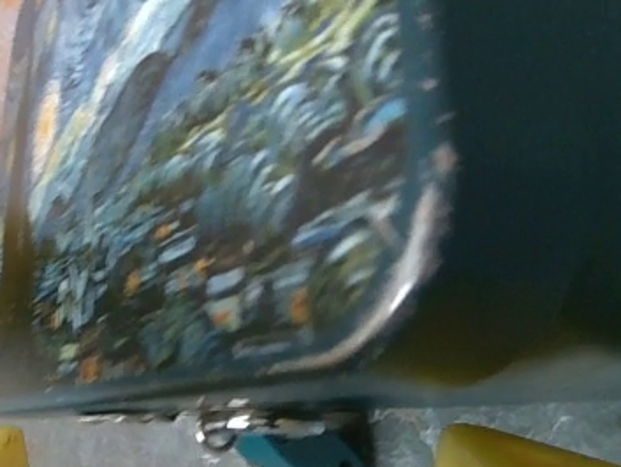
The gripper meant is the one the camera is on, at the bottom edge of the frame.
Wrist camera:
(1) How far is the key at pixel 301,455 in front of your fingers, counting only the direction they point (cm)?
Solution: 3.7 cm
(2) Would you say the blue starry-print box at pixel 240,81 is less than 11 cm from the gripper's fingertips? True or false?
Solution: True
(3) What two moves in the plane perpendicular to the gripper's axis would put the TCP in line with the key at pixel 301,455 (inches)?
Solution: 0.6 in right / 1.5 in down
